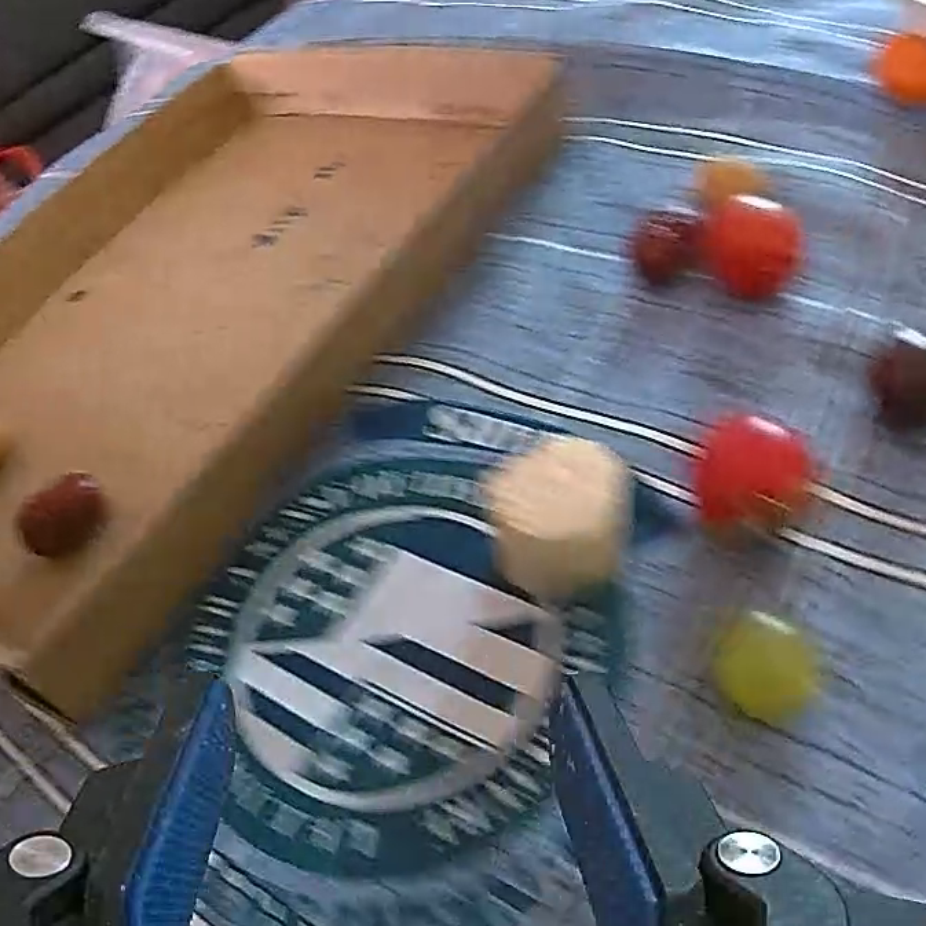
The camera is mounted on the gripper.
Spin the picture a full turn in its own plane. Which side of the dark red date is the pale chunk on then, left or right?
right
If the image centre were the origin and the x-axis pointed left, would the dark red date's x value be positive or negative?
positive
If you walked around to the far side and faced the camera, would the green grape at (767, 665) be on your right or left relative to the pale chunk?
left
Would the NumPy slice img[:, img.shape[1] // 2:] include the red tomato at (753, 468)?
yes
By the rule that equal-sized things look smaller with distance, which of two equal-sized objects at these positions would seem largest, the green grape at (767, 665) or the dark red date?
the green grape
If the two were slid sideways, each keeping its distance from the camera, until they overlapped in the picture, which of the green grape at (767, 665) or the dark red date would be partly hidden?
the dark red date
